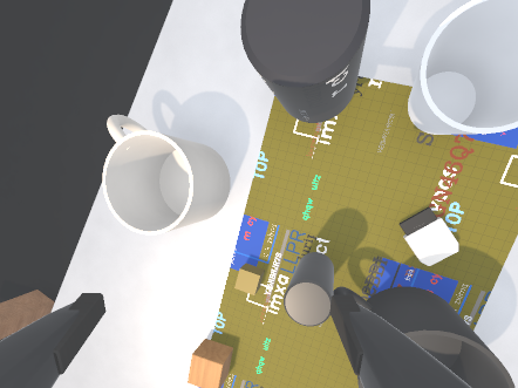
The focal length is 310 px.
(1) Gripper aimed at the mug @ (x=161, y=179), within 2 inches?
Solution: no
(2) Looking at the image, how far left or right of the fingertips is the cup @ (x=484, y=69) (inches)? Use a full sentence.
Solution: Measured sideways from the fingers, the position of the cup @ (x=484, y=69) is 7.0 inches to the right.
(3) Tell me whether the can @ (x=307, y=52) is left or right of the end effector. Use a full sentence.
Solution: To reach the can @ (x=307, y=52), the hand has to go right.
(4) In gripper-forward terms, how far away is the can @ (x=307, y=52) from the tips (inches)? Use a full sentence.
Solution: The can @ (x=307, y=52) lies ahead of the gripper tips, along the gripper axis, by 3.0 inches.
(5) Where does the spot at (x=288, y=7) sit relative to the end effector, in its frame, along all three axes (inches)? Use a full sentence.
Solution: Relative to the jaws and in their own frame, the spot at (x=288, y=7) is 1.3 inches to the right, 4.7 inches up and 3.3 inches forward.
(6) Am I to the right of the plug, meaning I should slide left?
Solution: no
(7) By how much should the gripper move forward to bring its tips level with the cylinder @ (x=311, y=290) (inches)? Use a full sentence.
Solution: Projected onto the approach axis, the distance from the fingertips to the cylinder @ (x=311, y=290) comes to 3.1 inches.
